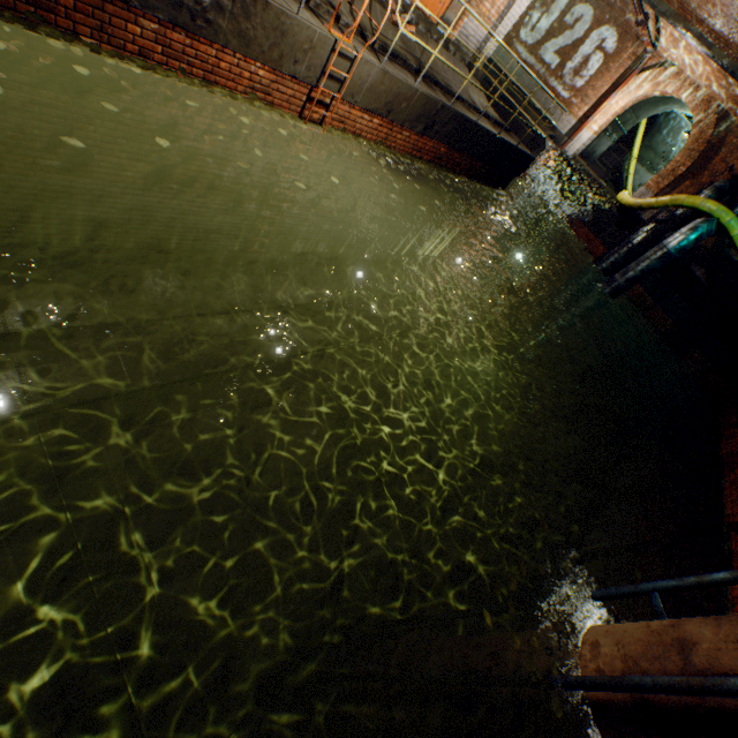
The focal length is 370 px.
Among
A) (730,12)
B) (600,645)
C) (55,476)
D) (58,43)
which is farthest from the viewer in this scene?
(730,12)

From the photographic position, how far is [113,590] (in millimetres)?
4785

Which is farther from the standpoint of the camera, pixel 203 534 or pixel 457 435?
pixel 457 435

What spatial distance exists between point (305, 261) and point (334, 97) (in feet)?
12.8

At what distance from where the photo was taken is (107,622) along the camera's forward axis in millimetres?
4605

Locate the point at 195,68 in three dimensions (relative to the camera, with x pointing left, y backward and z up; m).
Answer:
(2.27, -4.84, 3.94)

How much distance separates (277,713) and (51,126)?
26.5 ft

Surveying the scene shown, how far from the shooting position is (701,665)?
8.43ft

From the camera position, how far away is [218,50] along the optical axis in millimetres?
4801

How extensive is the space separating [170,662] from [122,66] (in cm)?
724

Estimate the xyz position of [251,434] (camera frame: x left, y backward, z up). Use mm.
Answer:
(2285, -7203, -1272)

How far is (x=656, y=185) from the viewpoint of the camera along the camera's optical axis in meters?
15.0

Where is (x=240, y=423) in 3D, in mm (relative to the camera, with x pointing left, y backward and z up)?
(2496, -7164, -1063)

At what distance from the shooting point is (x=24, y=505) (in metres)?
4.75

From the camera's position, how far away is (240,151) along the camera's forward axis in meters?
6.17

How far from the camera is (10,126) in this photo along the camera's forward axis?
14.3ft

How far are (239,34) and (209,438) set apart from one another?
6.01 metres

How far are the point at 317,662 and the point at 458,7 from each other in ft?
43.4

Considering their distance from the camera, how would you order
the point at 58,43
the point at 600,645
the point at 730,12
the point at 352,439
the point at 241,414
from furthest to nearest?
the point at 730,12, the point at 352,439, the point at 241,414, the point at 58,43, the point at 600,645

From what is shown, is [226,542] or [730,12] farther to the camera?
[730,12]

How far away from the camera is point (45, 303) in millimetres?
5766

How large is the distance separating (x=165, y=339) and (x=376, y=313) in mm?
5979

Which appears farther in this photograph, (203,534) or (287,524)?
(287,524)
